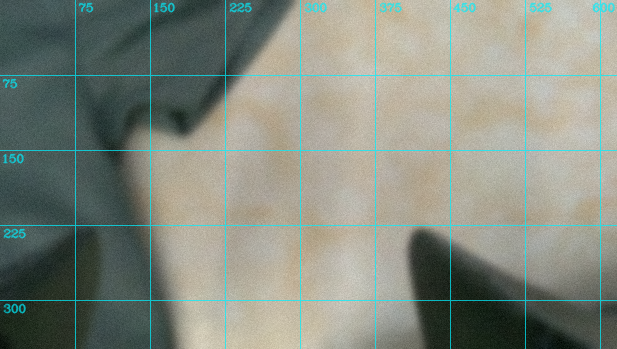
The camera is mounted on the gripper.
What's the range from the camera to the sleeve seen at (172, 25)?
Around 29.7 centimetres.
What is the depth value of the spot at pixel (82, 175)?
Around 28.7 centimetres.
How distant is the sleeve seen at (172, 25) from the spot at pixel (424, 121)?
Around 14.9 centimetres.
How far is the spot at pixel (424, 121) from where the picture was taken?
Around 29.8 centimetres.
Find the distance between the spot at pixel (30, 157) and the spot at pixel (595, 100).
Around 31.1 centimetres.
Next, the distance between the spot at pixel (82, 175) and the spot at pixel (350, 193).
Around 14.7 centimetres.
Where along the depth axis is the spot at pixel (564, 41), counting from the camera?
Around 30.6 centimetres.
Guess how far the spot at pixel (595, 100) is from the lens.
Around 30.2 centimetres.
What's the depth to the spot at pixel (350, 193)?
Around 29.1 centimetres.
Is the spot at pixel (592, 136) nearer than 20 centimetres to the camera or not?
No.
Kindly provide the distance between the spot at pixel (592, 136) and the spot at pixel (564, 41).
Around 5.4 centimetres.
